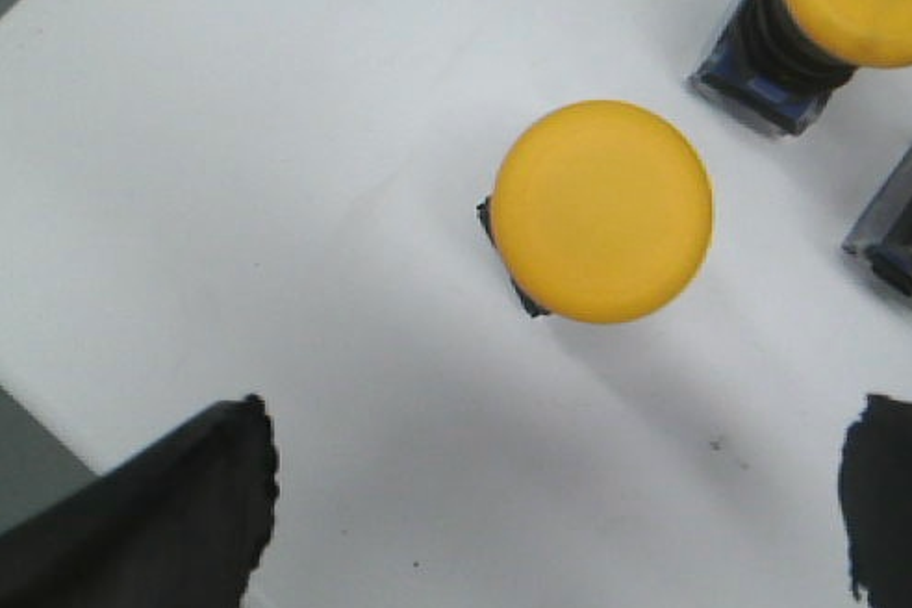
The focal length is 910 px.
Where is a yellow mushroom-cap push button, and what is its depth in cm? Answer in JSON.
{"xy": [595, 214], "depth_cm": 15.2}
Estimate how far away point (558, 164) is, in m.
0.152
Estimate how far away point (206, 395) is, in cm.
21.8
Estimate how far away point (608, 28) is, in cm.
23.0
